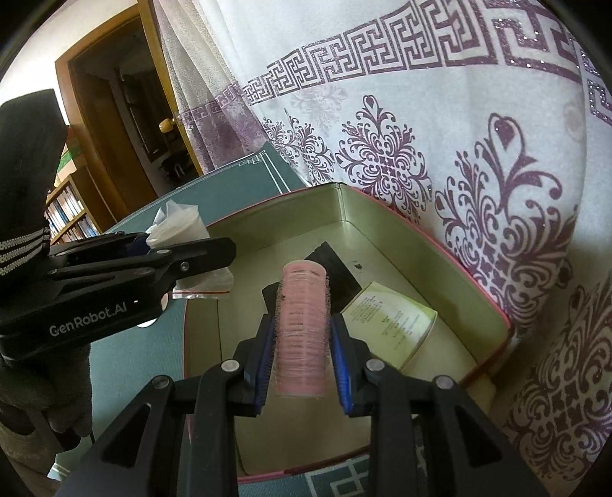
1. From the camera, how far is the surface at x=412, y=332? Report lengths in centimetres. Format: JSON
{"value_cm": 11.5}
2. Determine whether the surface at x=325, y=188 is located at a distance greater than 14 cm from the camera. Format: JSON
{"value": true}
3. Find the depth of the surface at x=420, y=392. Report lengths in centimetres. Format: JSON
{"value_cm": 6.4}
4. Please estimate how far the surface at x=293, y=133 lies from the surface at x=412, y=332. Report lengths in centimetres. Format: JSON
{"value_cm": 32.6}
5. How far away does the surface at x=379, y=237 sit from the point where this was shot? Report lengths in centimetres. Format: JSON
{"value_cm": 23.4}
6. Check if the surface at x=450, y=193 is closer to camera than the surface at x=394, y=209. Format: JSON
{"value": true}
